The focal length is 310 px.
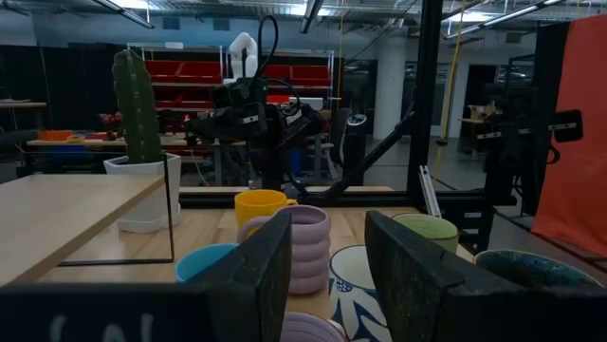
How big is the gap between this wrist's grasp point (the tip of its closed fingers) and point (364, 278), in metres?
0.194

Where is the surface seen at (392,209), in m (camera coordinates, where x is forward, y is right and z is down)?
(0.777, 0.219, 0.089)

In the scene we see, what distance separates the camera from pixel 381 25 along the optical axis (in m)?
4.839

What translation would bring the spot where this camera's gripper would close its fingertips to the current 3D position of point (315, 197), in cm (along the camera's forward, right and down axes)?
(67.2, 1.4, 3.9)

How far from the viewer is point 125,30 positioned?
4.689 m

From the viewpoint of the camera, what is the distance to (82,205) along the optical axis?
337 millimetres

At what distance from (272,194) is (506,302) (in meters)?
0.520

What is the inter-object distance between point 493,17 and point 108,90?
536.9 cm

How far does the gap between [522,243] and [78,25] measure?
6313 millimetres

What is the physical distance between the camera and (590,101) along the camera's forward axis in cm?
205.6

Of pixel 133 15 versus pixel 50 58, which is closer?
pixel 50 58

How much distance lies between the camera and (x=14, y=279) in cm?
20.4

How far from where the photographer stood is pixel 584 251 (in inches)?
87.56

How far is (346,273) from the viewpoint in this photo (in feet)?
0.951

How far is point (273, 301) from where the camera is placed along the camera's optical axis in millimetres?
73

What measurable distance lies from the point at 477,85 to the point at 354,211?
502.8 centimetres

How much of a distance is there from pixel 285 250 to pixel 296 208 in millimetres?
376

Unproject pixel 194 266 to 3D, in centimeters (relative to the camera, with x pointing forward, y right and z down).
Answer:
(33.9, -12.3, 10.2)

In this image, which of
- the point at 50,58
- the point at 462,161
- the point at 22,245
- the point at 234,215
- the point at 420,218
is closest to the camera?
the point at 22,245

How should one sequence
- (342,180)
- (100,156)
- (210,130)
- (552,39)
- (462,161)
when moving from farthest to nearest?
(462,161), (100,156), (552,39), (342,180), (210,130)

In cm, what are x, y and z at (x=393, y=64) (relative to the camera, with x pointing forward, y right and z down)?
(490.7, 140.2, -176.3)

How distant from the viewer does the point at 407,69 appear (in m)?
4.928

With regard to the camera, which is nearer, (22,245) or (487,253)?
(22,245)

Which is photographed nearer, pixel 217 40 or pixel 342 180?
pixel 342 180

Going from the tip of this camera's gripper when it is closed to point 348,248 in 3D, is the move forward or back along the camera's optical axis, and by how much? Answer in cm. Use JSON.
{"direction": "forward", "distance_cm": 22.6}

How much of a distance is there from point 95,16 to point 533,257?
237.15 inches

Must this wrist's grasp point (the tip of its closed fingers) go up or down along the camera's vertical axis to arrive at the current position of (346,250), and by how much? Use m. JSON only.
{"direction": "down", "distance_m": 0.063}
